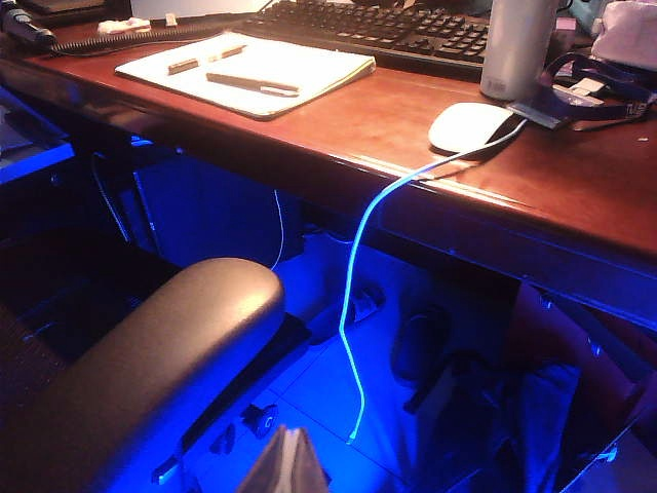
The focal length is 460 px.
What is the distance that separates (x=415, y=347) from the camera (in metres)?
1.293

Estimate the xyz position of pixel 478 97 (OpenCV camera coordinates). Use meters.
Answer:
(0.167, -0.178, 0.553)

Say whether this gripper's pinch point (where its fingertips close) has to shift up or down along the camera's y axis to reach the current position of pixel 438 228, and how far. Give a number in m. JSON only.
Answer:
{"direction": "up", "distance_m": 0.055}

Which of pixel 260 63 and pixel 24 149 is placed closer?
pixel 260 63

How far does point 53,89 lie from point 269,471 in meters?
0.814

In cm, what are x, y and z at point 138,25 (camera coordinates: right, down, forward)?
(-35.5, -39.7, 83.5)

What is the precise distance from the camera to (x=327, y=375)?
1246mm

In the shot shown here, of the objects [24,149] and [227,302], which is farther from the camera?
[24,149]

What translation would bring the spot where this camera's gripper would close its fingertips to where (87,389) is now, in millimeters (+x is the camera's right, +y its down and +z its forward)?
(-145, 50, 195)

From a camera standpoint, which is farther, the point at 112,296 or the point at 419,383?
the point at 419,383

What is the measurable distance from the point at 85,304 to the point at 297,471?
749 mm

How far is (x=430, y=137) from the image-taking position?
454 millimetres

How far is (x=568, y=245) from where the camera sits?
342 mm

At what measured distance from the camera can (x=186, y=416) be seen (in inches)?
11.99

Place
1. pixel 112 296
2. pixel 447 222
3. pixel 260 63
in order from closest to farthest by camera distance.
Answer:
pixel 447 222 < pixel 260 63 < pixel 112 296

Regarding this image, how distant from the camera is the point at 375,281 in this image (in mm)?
1527

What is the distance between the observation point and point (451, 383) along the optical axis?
3.752 ft

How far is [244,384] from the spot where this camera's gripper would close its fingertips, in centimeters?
48.2

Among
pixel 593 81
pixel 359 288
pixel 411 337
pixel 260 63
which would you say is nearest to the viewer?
pixel 593 81

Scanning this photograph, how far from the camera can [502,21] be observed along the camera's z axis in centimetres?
49.3

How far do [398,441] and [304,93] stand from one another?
2.770 ft

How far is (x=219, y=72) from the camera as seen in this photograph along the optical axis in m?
0.605

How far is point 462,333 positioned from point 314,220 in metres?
0.688

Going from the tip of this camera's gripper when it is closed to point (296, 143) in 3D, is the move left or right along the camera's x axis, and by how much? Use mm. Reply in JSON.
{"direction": "left", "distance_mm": 32}

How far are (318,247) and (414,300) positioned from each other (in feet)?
1.370

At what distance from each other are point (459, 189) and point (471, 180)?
0.019 m

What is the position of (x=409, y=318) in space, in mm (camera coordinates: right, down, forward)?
(215, 213, 1393)
